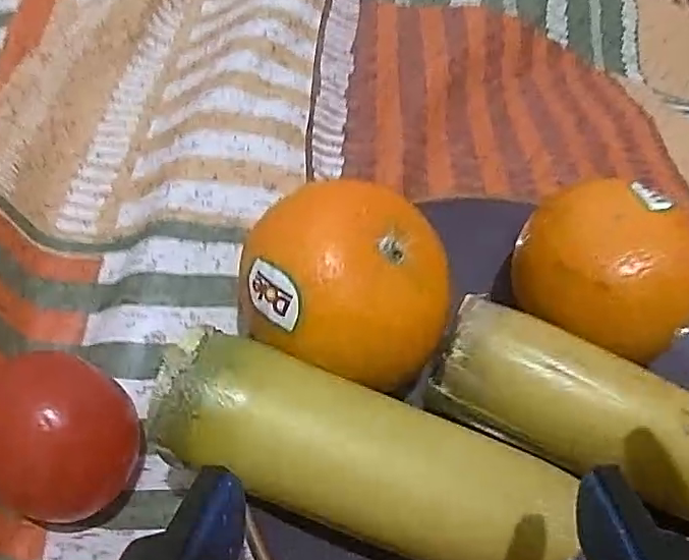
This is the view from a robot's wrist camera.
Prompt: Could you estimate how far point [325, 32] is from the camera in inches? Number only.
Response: 11.4

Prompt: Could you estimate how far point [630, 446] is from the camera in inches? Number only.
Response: 6.2

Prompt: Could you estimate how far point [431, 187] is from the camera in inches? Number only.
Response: 9.7

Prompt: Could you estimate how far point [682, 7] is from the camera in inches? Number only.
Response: 16.9

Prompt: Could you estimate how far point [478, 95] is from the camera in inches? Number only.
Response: 11.3

